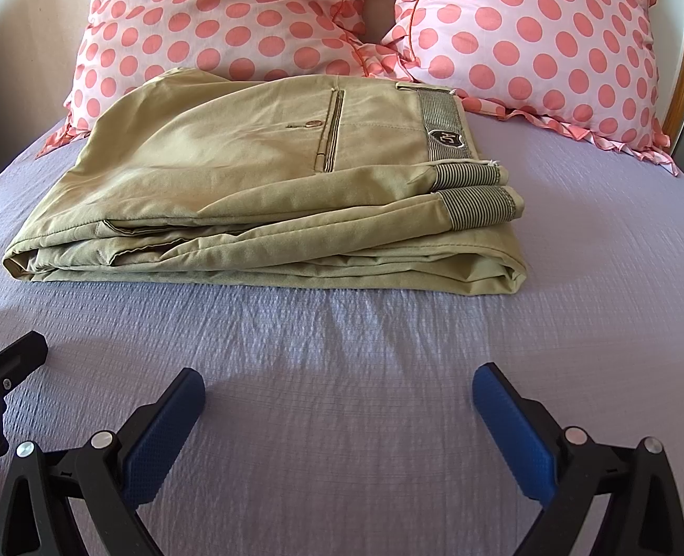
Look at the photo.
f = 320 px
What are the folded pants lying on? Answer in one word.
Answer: Bed
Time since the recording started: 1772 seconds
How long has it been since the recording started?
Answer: It has been 1772 seconds since the recording started.
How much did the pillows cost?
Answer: The photo can't tell how much the pillows cost.
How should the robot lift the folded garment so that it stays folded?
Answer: Grip all the layers together
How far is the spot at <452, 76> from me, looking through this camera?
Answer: roughly 268 mm
